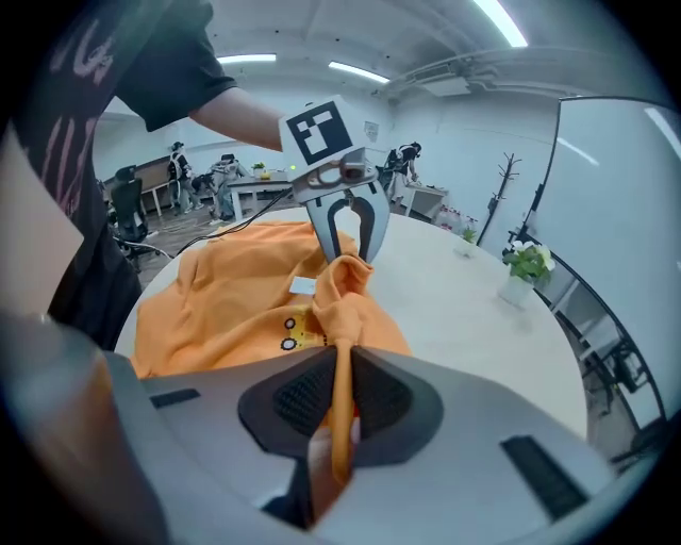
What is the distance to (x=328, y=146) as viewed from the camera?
5.63 inches

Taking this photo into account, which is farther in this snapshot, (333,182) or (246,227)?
(246,227)

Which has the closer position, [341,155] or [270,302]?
[341,155]

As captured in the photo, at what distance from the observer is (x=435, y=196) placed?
304.6cm

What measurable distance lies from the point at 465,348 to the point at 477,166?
134.01 inches

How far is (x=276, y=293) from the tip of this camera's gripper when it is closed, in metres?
0.131

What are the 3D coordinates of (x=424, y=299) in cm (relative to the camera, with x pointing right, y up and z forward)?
(13.6, -5.4, 26.3)

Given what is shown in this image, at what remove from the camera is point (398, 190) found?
275.8 centimetres

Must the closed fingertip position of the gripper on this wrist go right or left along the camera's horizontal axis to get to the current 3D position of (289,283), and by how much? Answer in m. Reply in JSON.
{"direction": "left", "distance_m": 0.073}

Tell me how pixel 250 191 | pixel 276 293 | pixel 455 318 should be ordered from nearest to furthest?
pixel 276 293 < pixel 455 318 < pixel 250 191

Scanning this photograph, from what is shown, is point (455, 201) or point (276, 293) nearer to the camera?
point (276, 293)

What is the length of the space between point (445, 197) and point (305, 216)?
340.4 centimetres

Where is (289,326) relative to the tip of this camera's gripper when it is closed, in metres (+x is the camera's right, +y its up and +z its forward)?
(-0.052, -0.007, 0.049)

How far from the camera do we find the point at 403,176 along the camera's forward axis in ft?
8.443

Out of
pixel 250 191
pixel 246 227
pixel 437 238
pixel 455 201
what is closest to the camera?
pixel 246 227

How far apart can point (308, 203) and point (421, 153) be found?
14.304 ft

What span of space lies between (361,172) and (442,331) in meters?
0.243

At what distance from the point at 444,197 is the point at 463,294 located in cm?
347.2

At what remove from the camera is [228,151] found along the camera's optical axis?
9.116ft

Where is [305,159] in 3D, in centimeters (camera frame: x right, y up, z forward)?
(-4.3, 11.7, 14.7)

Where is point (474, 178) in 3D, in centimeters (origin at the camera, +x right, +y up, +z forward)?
(225.8, 161.2, 216.6)

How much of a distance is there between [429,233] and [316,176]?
20.32 inches

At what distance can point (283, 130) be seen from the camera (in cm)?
12.9

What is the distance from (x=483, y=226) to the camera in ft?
7.123

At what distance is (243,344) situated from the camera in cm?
14.1

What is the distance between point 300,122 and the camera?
0.414 feet

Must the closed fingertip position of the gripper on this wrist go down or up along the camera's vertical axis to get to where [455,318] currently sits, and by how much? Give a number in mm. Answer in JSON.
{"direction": "down", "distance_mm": 31}
